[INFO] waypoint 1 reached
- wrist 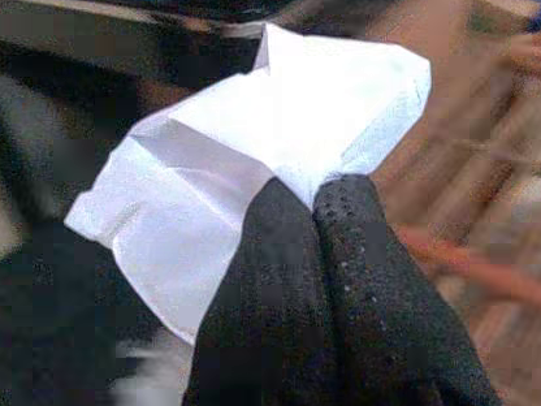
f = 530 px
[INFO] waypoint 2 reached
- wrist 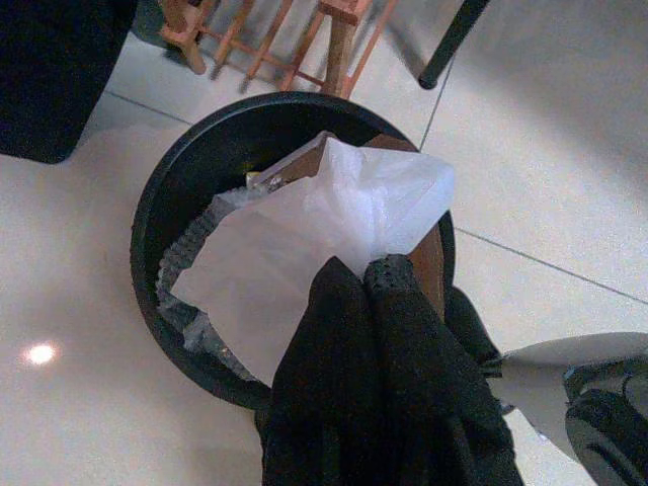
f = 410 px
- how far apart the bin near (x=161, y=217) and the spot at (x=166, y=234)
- 18 millimetres
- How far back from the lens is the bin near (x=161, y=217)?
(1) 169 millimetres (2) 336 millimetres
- (2) 336 millimetres
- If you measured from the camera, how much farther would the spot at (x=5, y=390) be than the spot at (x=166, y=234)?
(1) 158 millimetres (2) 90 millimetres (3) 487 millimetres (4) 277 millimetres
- (1) 158 millimetres
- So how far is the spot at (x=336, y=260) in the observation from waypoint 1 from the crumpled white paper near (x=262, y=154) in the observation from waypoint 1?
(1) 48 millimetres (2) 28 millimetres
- (2) 28 millimetres
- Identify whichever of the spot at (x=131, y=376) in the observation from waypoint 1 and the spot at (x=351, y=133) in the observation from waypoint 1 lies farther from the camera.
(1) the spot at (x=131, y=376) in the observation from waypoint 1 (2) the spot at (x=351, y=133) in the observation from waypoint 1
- (1) the spot at (x=131, y=376) in the observation from waypoint 1
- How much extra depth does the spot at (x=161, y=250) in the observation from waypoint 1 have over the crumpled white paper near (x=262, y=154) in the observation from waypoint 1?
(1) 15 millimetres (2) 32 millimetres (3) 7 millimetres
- (2) 32 millimetres
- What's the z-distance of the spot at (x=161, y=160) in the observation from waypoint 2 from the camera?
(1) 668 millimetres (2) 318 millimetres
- (2) 318 millimetres
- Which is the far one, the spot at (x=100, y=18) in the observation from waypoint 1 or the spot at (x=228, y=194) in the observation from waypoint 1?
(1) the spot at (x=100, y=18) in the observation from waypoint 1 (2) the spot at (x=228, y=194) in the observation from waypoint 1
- (1) the spot at (x=100, y=18) in the observation from waypoint 1
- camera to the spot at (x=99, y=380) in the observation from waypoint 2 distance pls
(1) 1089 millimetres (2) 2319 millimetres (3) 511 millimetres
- (3) 511 millimetres
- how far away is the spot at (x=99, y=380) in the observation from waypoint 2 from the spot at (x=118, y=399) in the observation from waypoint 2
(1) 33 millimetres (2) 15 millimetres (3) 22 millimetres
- (1) 33 millimetres
